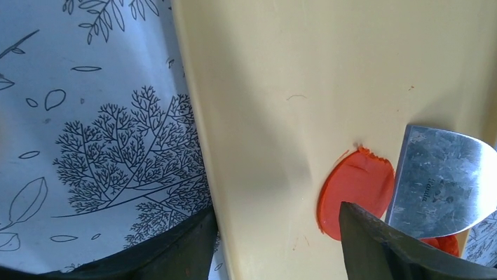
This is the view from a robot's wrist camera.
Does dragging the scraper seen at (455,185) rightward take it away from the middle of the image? Yes.
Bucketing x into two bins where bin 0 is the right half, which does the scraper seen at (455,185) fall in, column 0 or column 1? Column 0.
